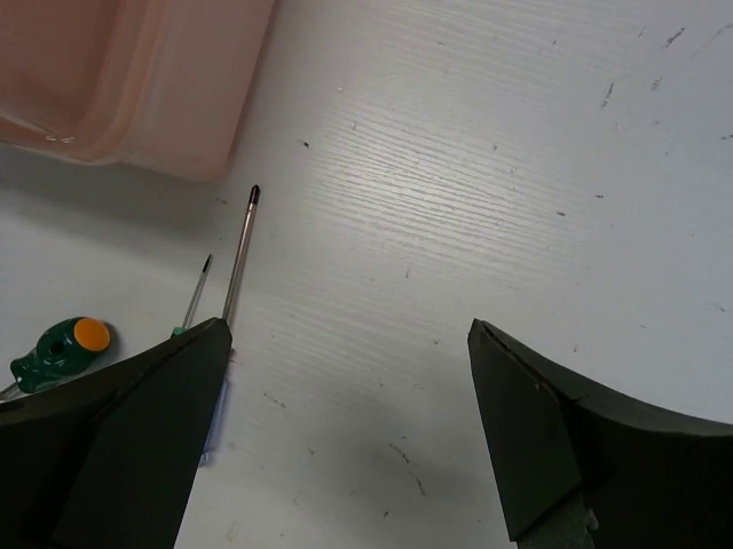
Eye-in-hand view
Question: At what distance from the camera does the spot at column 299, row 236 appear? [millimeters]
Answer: 267 mm

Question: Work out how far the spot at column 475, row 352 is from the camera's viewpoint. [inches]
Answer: 5.7 in

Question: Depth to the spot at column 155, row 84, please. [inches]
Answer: 6.9 in

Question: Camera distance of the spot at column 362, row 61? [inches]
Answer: 10.3 in

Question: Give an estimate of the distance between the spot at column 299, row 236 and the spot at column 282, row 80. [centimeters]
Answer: 9.5 cm

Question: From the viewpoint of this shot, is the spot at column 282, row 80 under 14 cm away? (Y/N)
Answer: N

